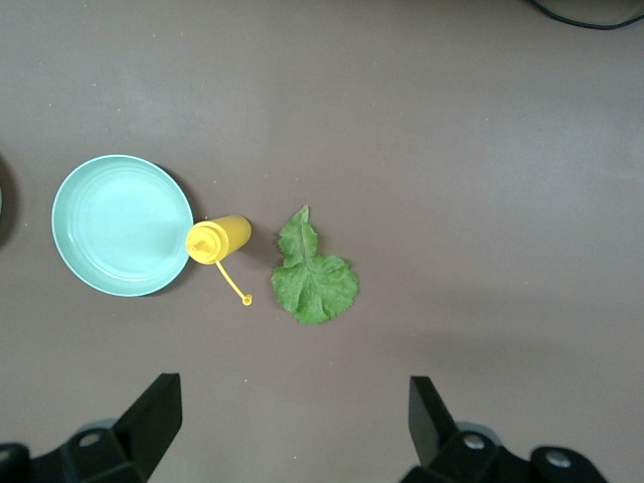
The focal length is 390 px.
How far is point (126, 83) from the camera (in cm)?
53.2
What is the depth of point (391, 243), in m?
0.563
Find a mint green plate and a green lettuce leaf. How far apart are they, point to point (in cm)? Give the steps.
Mint green plate: at (122, 215), depth ≈ 55.5 cm
Green lettuce leaf: at (316, 286), depth ≈ 56.3 cm
Difference across the image ≈ 29.6 cm
Depth difference = 56.3 - 55.5 = 0.8 cm
Straight-line distance = sqrt(difference across the image^2 + depth difference^2) = sqrt(29.6^2 + 0.8^2) = 29.6 cm
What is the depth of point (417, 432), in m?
0.135
